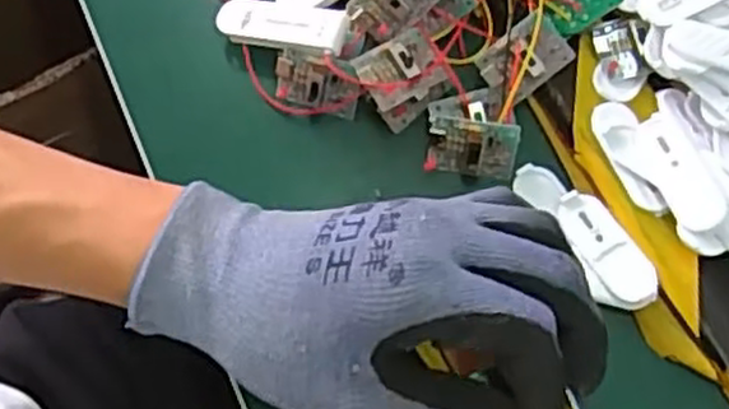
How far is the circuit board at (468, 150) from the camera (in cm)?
37.4
